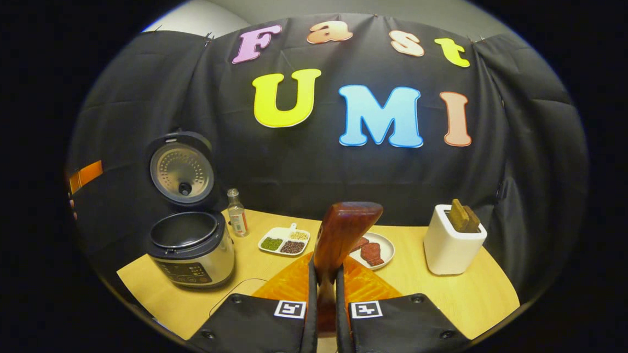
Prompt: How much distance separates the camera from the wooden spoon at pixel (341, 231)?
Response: about 9.2 cm

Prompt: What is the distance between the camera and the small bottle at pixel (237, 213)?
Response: about 54.9 cm

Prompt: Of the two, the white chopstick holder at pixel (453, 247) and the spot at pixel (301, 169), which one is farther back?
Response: the spot at pixel (301, 169)

